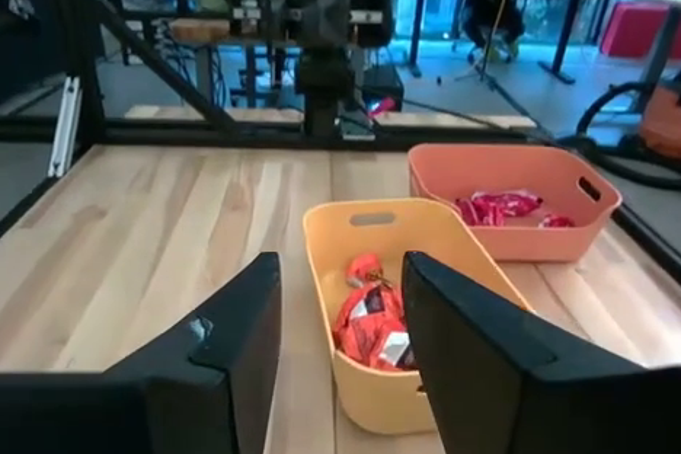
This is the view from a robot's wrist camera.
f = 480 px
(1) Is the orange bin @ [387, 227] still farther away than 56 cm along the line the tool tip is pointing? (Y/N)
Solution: N.
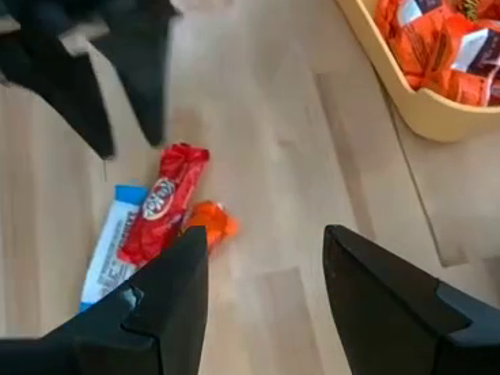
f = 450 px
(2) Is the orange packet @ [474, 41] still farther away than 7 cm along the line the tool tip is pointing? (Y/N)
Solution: Y.
